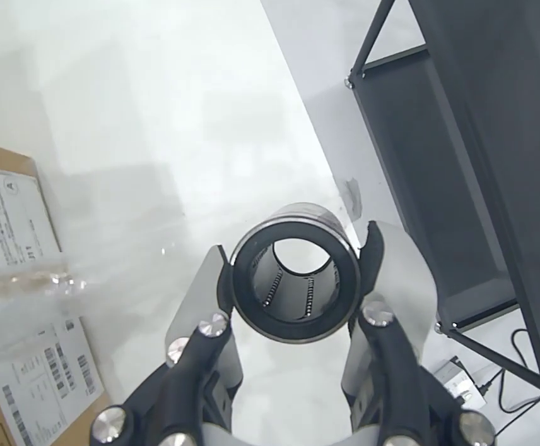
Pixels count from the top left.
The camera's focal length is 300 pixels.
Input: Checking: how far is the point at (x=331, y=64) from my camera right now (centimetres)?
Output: It's roughly 90.9 centimetres from the lens.
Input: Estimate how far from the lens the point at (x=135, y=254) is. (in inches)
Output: I'd say 10.6 inches.
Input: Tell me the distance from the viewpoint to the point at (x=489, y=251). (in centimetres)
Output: Looks like 81.9 centimetres.
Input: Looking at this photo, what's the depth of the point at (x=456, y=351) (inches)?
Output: It's 33.9 inches away.
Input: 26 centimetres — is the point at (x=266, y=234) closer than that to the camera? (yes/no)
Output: yes
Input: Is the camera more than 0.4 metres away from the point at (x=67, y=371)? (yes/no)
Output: no
